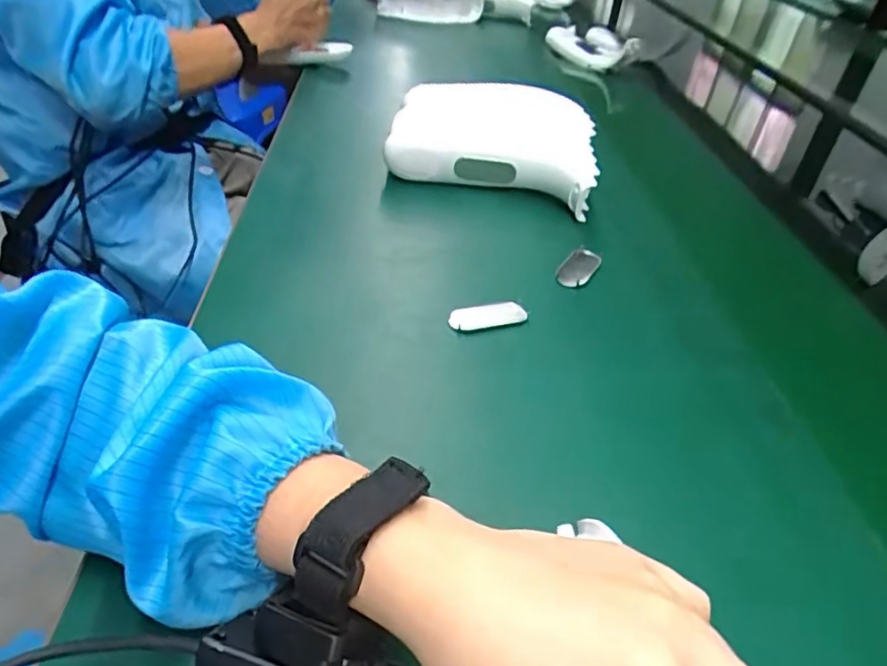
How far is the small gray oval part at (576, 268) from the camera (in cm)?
49.8
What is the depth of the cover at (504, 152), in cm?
66.5
